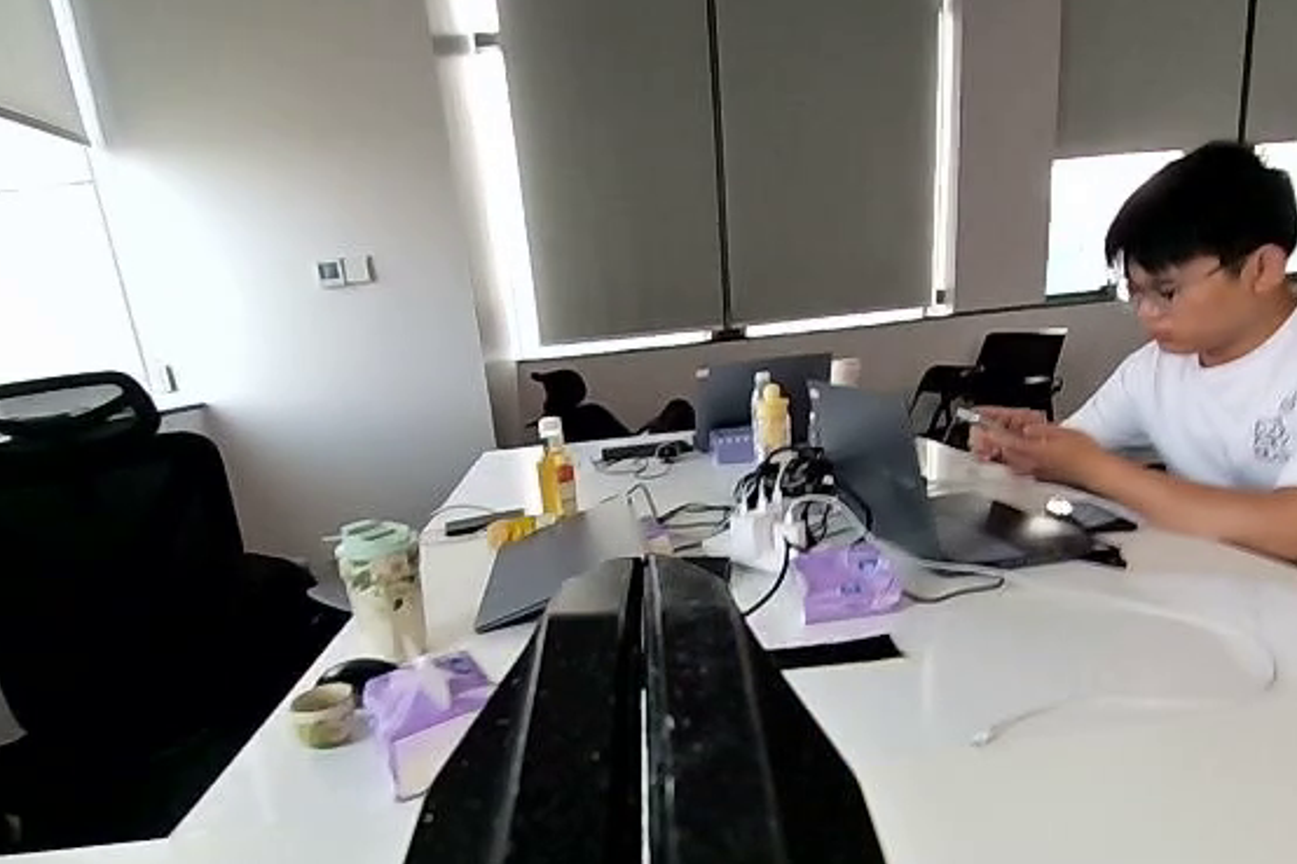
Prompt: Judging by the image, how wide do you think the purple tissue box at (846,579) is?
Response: I'd put it at 10.3 cm.

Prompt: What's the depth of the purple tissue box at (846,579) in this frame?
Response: It's about 80.3 cm away.

